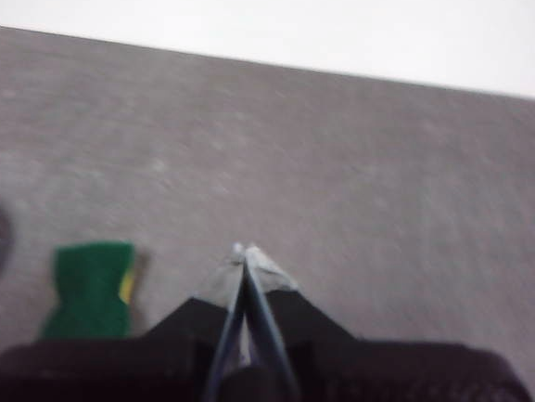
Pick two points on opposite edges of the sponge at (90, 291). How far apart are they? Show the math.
Actual size: about 6.3 cm
Opposite edges: (55, 285), (132, 298)
Size in the image = sqrt((132 - 55)^2 + (298 - 285)^2) = 78 px
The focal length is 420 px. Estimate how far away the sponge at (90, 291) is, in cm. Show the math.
Depth = focal length * actual size / size in the image = 420 * 6.3 / 78 = 33.9 cm
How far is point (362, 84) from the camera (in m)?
0.74
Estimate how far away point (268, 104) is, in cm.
66.5
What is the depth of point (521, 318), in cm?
39.6
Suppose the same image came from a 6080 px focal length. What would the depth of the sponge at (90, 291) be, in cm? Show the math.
Depth = focal length * actual size / size in the image = 6080 * 6.3 / 78 = 491.1 cm
